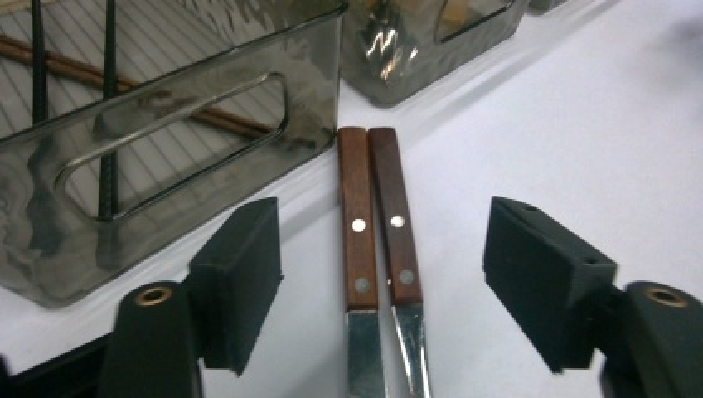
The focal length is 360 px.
### Would you mind estimating how wide the brown wooden handle at column 397, row 226 is? Write numbers in words.
Thirteen millimetres

